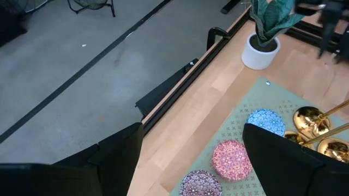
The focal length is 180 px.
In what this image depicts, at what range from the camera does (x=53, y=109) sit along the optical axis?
5.087 feet

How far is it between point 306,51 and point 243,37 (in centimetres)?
21.8

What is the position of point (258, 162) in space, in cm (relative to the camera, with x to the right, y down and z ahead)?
(4.2, 3.2, 8.8)

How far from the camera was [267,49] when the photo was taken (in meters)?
0.523

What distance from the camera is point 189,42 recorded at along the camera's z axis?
6.061ft

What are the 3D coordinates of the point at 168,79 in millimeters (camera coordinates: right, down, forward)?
(-42, -114, 1001)

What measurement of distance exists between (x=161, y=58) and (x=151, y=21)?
589 millimetres

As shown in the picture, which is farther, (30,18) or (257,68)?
(30,18)

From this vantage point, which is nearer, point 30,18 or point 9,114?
point 9,114

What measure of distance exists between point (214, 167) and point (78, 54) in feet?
6.533

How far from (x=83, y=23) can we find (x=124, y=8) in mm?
518

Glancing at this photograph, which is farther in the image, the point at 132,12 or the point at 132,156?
the point at 132,12

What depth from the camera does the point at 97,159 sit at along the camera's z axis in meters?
0.061

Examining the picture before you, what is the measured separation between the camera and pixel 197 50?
5.866 feet

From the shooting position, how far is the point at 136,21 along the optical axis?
2.059m

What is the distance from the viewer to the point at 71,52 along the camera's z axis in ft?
6.129

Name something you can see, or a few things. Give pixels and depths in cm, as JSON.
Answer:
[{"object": "potted plant", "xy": [266, 32], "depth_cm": 47.3}]

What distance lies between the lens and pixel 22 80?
1.722m
